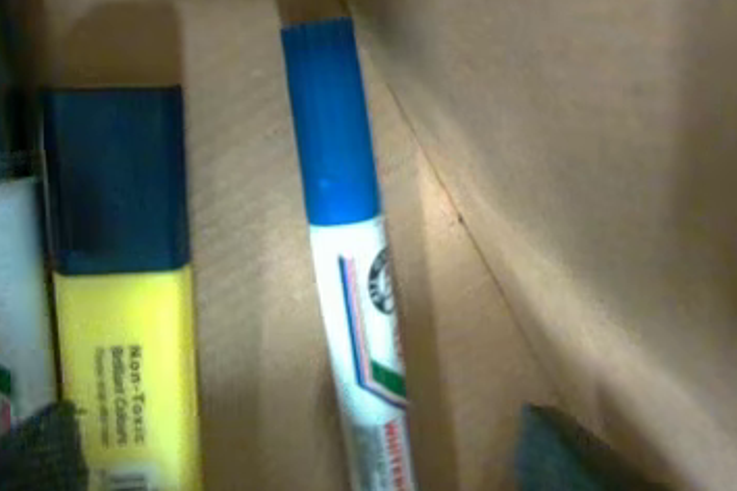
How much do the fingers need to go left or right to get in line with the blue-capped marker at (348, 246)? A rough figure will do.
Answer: right 8 millimetres
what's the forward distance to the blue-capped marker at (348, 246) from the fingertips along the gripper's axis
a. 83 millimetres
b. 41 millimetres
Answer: b. 41 millimetres
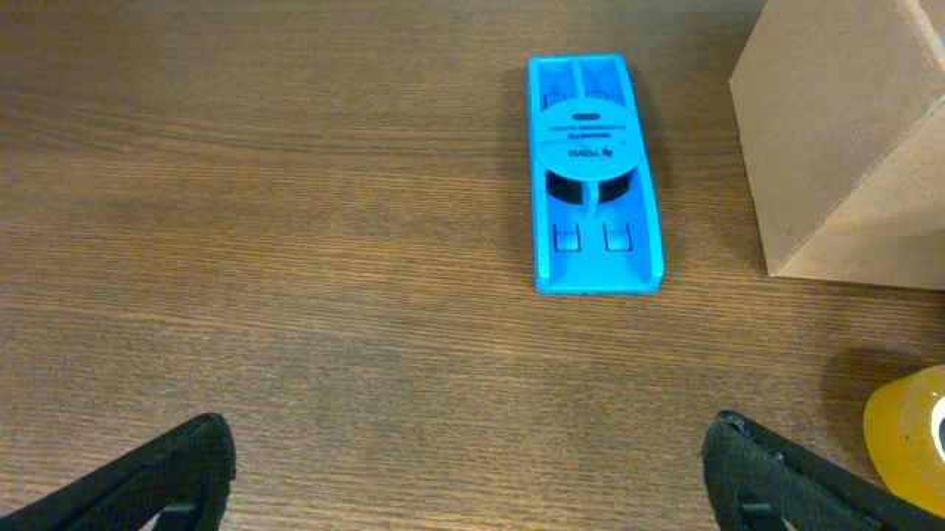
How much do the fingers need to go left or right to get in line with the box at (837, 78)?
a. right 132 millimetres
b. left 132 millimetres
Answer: a. right 132 millimetres
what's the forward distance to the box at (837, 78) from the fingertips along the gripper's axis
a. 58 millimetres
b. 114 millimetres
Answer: b. 114 millimetres
